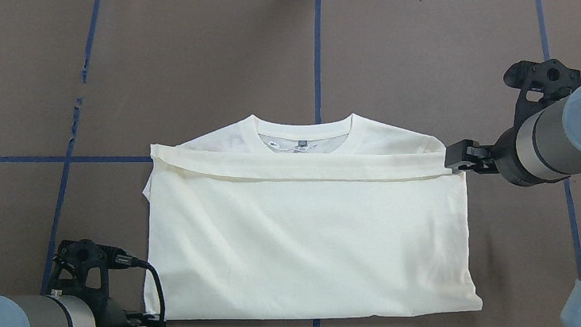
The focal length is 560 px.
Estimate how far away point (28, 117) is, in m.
0.93
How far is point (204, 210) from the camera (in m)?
0.85
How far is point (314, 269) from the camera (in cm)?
81.6
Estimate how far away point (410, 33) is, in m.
0.99
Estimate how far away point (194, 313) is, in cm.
79.6
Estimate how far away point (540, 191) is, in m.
0.89
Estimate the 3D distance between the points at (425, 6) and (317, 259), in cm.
52.7
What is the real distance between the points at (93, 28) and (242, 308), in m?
0.58
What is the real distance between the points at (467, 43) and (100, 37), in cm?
64.7
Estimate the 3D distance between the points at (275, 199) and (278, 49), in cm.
29.2
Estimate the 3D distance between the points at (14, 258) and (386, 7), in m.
0.75
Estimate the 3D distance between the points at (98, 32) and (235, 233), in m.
0.47
